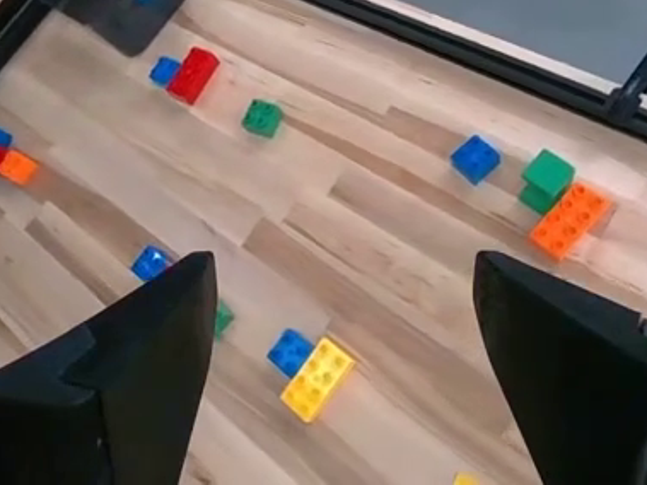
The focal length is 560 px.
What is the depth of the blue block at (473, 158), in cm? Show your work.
Physical size: about 3.7 cm
Endpoints: (460, 145), (489, 174)
Size in pixels = sqrt((489 - 460)^2 + (174 - 145)^2) = 41 px
Distance from the camera = focal length * physical size / size in pixels = 560 * 3.7 / 41 = 50.5 cm
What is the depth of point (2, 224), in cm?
66.7
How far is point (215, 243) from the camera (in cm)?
57.3
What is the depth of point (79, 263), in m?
0.612
